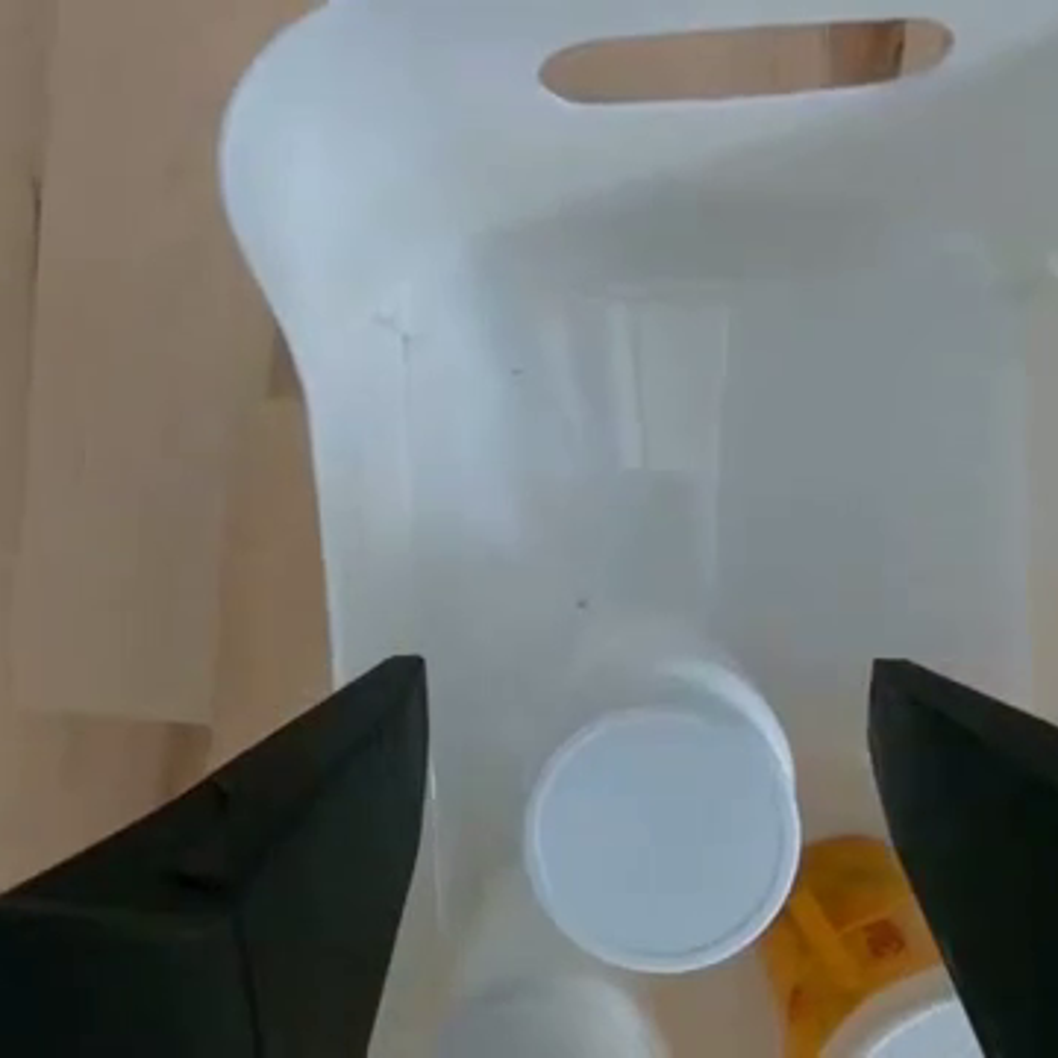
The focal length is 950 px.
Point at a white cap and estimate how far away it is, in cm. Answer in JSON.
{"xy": [662, 824], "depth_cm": 11.6}
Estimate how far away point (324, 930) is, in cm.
7.3
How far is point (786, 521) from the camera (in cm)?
19.4
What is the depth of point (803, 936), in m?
0.167
